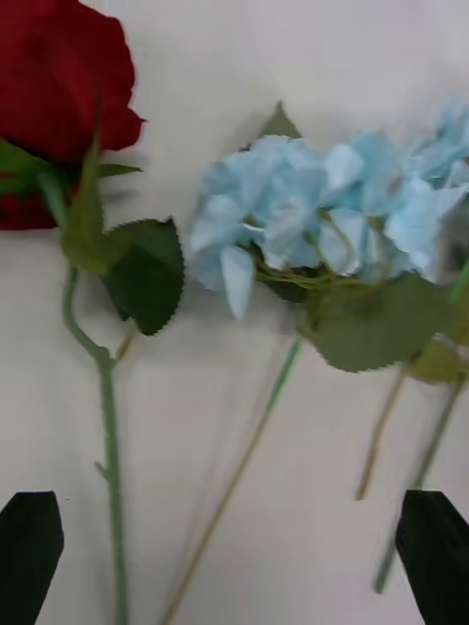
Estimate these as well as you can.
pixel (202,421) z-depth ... 23 cm
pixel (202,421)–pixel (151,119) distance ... 17 cm
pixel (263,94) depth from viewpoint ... 23 cm
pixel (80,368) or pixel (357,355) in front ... pixel (80,368)
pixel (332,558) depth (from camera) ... 28 cm
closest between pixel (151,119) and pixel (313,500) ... pixel (151,119)
